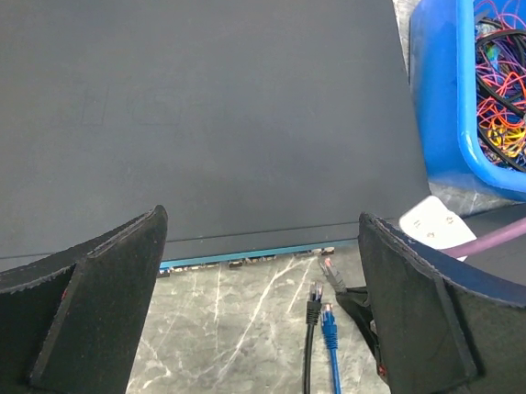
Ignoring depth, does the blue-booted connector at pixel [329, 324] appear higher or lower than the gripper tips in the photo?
The blue-booted connector at pixel [329, 324] is lower in the photo.
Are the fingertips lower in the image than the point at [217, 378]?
No.
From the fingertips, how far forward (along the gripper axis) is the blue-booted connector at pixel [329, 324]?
About 3.3cm along the axis.
